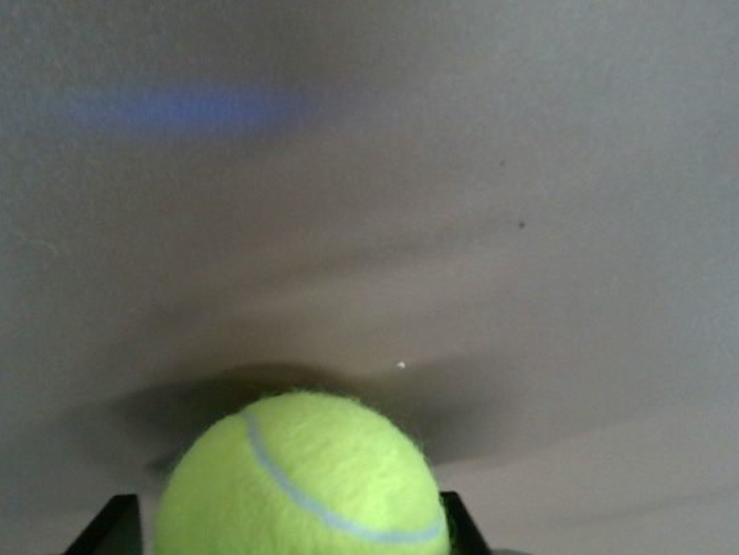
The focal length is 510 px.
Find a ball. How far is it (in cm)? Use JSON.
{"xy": [301, 520], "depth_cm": 9.5}
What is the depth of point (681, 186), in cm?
11.1
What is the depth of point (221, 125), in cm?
9.2
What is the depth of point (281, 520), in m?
0.096
